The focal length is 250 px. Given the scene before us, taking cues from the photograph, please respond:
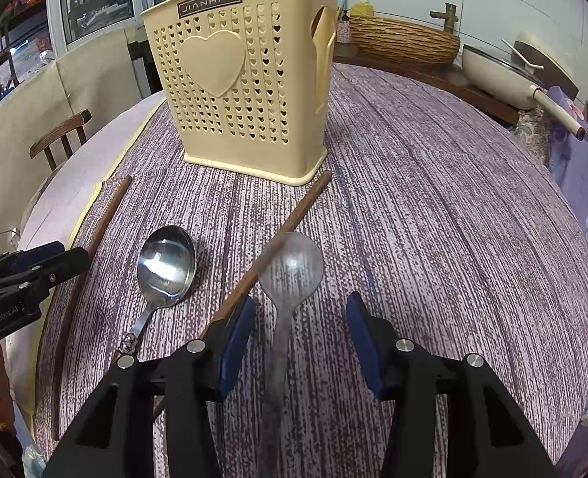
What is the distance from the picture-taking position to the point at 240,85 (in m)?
0.135

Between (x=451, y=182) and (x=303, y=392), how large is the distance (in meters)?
0.207

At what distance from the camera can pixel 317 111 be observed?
15.8 cm

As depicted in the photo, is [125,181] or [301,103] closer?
[301,103]

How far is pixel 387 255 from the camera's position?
0.477 feet

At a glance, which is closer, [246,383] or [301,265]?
[246,383]

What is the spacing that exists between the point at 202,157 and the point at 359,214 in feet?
0.487

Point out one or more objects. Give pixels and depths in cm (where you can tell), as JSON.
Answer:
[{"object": "shiny spoon", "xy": [165, 266], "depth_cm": 12.1}, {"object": "cream holder", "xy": [238, 84], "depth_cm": 13.6}, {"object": "white pan", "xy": [499, 75]}, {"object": "dull metal spoon", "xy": [293, 268], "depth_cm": 12.9}]

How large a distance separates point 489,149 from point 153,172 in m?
0.404

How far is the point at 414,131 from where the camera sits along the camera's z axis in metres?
0.249

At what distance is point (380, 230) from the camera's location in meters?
0.158

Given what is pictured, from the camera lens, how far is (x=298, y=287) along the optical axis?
0.127 metres

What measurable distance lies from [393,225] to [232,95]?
0.467ft

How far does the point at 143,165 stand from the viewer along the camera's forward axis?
22.3 cm

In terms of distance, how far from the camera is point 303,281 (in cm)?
12.8

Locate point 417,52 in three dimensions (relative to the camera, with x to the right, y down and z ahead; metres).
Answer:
(0.345, -0.525, 0.481)

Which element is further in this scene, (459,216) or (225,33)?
(459,216)

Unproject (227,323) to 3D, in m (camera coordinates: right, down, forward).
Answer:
(-0.026, 0.033, 0.091)
